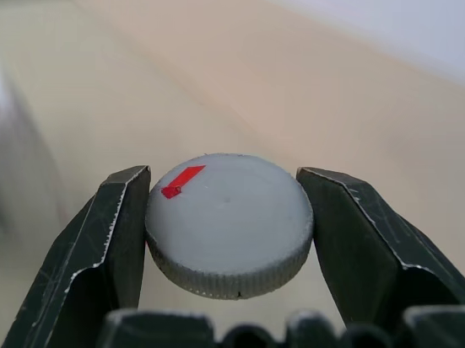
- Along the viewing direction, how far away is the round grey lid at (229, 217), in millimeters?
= 85
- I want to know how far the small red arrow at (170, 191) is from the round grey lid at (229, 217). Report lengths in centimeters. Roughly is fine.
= 2
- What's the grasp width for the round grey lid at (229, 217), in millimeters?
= 42
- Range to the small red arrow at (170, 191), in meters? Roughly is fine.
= 0.09
